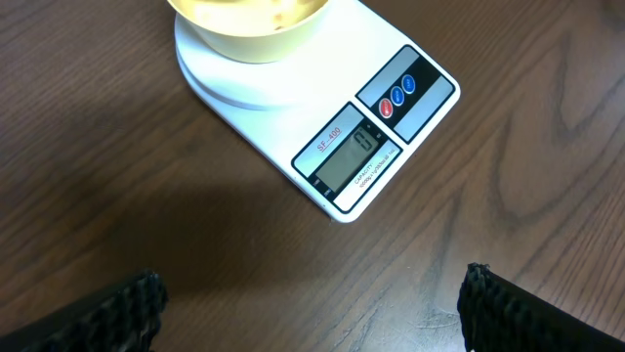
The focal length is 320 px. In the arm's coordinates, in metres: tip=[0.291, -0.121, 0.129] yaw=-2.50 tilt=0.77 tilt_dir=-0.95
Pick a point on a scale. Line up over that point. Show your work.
Scale: at (337, 109)
Going straight down, the gripper lands at: (308, 283)
Gap right in the picture ≈ 0.018 m
Gap up in the picture ≈ 0.125 m
Picture right, in the arm's axes = (cos(yaw), sin(yaw)) = (cos(-2.50), sin(-2.50)) = (-0.801, -0.598)
Picture up, in the arm's axes = (-sin(yaw), cos(yaw)) = (0.598, -0.801)
Move = gap right × picture right + gap up × picture up = 0.018 × (-0.801, -0.598) + 0.125 × (0.598, -0.801) = (0.060, -0.111) m
Target = tip + move = (0.291, -0.121) + (0.060, -0.111) = (0.351, -0.232) m
Distance to move = √(0.060² + (-0.111)²) = 0.126 m
Lined up already (within 0.02 m)? 0.126 ≥ 0.02, so no
